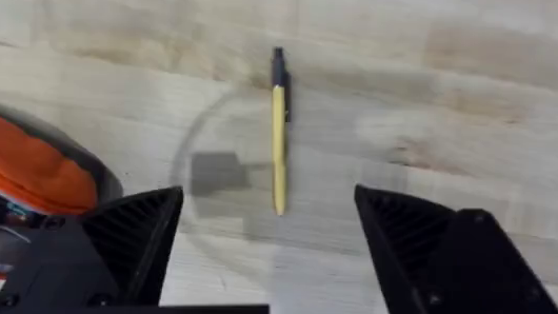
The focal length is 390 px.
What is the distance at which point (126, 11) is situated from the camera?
1.058 feet

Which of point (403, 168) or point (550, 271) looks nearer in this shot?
point (403, 168)

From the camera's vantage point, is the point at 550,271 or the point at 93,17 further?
the point at 550,271

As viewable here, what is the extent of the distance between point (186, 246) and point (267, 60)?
0.18 meters

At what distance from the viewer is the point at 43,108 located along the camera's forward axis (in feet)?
1.06

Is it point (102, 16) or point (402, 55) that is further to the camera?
point (402, 55)

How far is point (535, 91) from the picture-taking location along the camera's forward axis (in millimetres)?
363

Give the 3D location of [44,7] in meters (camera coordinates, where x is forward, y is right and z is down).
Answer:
(0.316, -0.196, -0.125)

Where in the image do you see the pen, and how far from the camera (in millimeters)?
(279, 137), 335 millimeters

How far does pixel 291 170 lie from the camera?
0.35 m

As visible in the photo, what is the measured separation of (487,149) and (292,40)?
0.21 metres

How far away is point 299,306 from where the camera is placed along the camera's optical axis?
0.36 meters

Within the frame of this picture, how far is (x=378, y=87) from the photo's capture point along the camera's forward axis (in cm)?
34.8

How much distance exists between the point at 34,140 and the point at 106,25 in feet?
0.37

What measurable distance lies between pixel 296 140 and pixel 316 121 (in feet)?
0.08

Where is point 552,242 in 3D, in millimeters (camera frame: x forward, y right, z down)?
(378, 261, 83)

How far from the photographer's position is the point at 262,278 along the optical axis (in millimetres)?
355

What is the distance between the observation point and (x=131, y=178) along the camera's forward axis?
13.17 inches
